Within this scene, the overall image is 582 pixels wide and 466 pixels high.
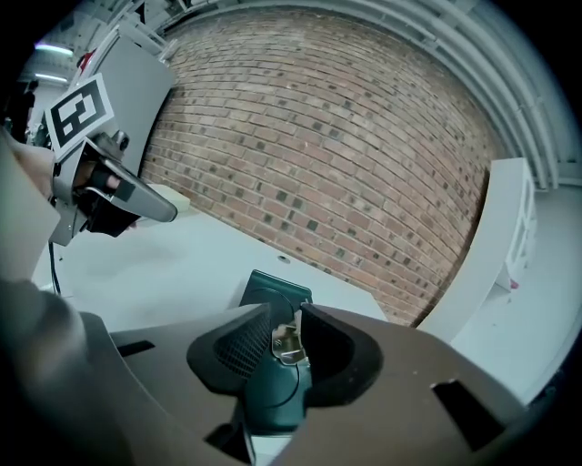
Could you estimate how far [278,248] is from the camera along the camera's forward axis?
65.4 cm

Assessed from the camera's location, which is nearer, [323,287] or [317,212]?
[323,287]

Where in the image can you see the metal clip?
(286, 343)

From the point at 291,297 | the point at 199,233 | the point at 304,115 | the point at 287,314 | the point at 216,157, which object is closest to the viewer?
the point at 287,314

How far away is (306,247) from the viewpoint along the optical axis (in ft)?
2.088

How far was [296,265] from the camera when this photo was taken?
57.7 cm

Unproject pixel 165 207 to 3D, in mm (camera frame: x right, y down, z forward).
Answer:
(-153, -35, 135)

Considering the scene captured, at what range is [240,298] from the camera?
0.960ft

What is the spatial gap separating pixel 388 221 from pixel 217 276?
0.716m

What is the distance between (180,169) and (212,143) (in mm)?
252

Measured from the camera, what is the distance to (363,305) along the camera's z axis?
0.483m

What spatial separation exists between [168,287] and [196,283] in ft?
0.205

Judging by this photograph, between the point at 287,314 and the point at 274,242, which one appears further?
the point at 274,242

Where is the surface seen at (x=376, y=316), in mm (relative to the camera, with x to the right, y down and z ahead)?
(334, 309, 433)

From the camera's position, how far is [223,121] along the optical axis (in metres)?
0.538

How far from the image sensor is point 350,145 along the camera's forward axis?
50.9cm

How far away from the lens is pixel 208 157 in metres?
0.590

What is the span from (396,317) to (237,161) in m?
1.286
